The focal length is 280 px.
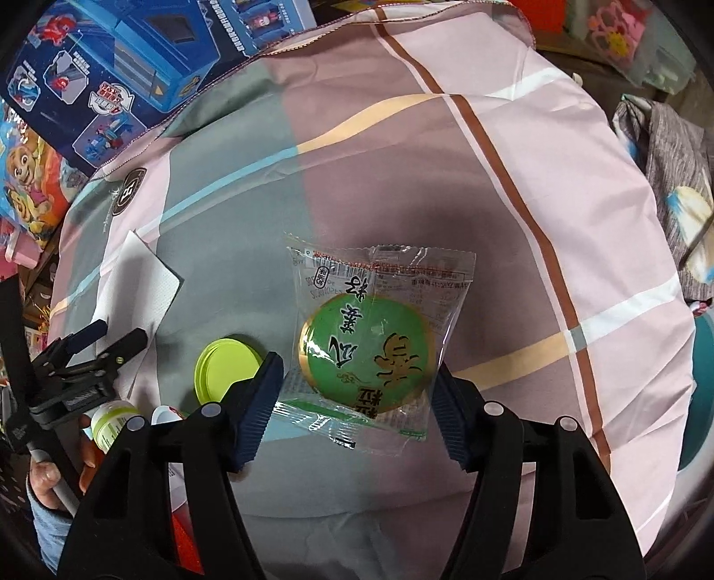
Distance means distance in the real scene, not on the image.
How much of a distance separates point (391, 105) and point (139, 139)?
297 millimetres

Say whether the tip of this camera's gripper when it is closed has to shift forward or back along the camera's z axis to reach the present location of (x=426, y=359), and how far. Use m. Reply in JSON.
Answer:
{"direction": "back", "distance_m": 0.031}

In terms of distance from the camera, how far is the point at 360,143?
0.643 ft

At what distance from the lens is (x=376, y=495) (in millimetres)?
125

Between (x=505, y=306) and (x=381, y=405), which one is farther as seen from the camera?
(x=505, y=306)

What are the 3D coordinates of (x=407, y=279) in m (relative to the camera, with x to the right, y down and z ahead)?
(0.021, -0.003, 0.103)

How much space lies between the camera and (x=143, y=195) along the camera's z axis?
0.839 feet

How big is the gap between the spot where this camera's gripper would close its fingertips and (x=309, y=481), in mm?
85

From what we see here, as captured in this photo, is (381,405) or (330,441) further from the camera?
(330,441)

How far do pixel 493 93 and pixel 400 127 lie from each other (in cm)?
9.3

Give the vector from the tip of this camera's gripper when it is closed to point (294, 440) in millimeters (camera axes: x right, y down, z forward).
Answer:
(-36, 55, 14)

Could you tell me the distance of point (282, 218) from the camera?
19.0 cm

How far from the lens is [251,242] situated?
190mm

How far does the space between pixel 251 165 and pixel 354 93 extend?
113 millimetres

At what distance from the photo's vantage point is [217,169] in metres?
0.225

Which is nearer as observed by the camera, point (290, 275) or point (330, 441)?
point (330, 441)

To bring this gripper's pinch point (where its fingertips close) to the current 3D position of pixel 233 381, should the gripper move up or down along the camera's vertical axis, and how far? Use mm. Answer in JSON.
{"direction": "down", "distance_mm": 23}

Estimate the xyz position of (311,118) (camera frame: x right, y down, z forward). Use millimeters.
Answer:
(-37, -151, 211)

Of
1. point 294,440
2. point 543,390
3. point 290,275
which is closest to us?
point 543,390

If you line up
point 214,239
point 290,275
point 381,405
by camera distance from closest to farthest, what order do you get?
point 381,405 → point 290,275 → point 214,239

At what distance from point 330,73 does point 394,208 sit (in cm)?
18.3

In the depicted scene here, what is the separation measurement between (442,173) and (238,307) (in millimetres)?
169

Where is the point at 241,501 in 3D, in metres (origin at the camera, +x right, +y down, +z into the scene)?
(-0.077, 0.147, 0.135)

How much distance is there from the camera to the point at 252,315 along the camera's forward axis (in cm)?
17.3

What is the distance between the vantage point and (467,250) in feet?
0.508

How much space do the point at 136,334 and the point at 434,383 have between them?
215 mm

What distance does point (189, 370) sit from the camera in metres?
0.170
